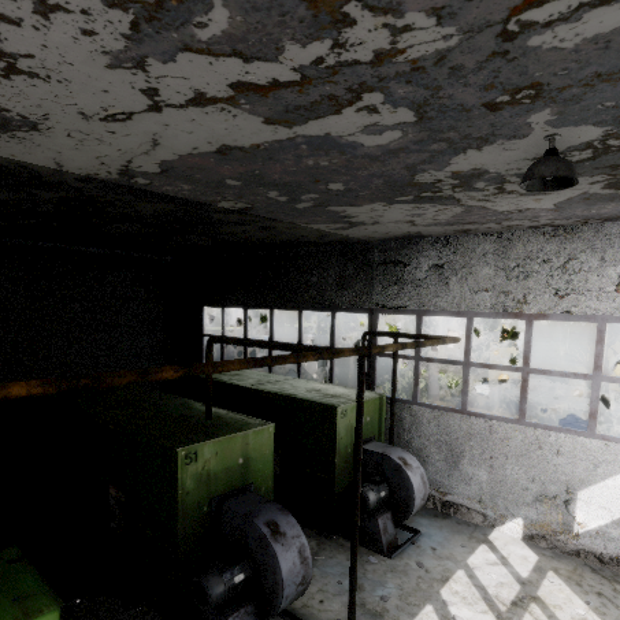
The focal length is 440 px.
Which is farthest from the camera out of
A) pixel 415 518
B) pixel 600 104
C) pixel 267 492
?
pixel 415 518

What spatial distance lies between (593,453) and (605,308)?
9.63 feet

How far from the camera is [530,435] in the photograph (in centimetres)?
955

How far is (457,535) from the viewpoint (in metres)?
9.64

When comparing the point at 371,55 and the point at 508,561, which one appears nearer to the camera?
the point at 371,55

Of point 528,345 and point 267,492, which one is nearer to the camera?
point 267,492

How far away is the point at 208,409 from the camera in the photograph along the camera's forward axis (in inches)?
309

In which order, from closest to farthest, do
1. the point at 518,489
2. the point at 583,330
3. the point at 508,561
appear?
the point at 508,561
the point at 518,489
the point at 583,330

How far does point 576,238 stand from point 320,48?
26.3 ft

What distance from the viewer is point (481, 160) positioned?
541 cm

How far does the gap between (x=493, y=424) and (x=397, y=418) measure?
98.0 inches

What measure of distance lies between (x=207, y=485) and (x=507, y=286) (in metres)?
7.62

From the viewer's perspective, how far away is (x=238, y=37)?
10.0 feet

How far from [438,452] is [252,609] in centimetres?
637

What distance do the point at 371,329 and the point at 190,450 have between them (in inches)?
276

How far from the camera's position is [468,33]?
2.98 meters

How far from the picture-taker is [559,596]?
7.64 meters

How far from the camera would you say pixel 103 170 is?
19.9 feet

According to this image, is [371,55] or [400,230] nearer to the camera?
[371,55]

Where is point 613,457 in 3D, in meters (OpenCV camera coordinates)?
(6.01, 2.96, 8.58)

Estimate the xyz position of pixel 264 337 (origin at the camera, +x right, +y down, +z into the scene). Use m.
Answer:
(-2.37, 1.53, 22.70)

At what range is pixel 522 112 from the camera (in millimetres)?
4111

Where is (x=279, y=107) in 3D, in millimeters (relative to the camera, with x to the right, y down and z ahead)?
(-274, -1776, 4077)
